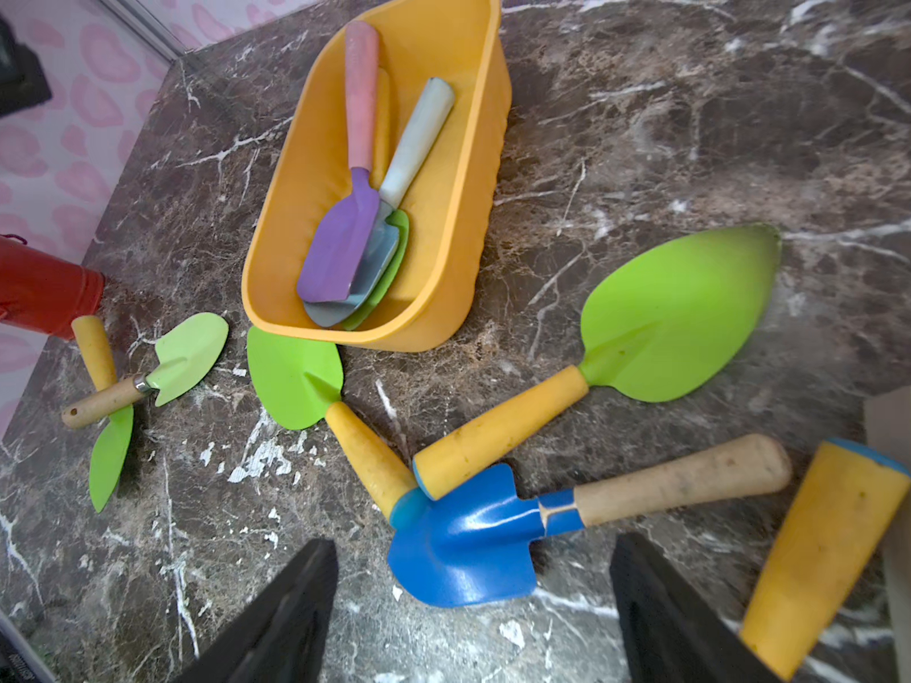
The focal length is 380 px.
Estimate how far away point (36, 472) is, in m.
0.442
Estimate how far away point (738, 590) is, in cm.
16.8
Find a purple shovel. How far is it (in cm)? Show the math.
Pixel: (336, 250)
Edge pixels: (327, 301), (378, 35)
Size in the image = sqrt((378 - 327)^2 + (301 - 35)^2) = 271 px
Real size ≈ 19.5 cm
Depth = focal length * real size / size in the image = 380 * 19.5 / 271 = 27.3 cm
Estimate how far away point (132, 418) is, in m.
0.375
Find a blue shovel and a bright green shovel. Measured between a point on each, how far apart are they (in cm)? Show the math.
Blue shovel: at (458, 556), depth ≈ 21.2 cm
Bright green shovel: at (671, 314), depth ≈ 20.4 cm
Gap in the image plane ≈ 16.8 cm
Depth gap = 21.2 - 20.4 = 0.8 cm
Total distance = sqrt(gap in the image plane^2 + depth gap^2) = sqrt(16.8^2 + 0.8^2) = 16.8 cm
